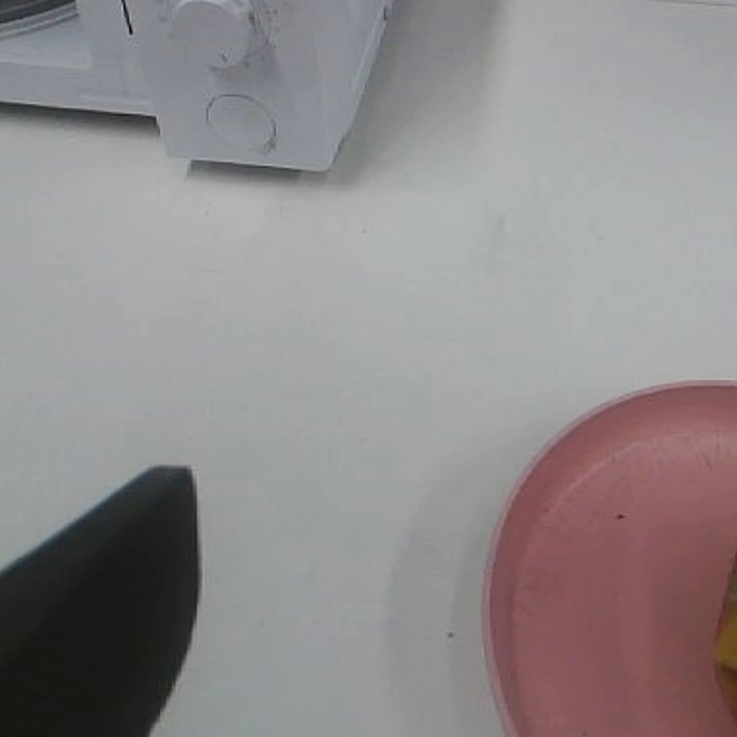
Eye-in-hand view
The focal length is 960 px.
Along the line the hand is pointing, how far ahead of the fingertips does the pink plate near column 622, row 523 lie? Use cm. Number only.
23.1
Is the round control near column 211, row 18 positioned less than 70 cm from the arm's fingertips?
Yes
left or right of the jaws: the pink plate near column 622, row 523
right
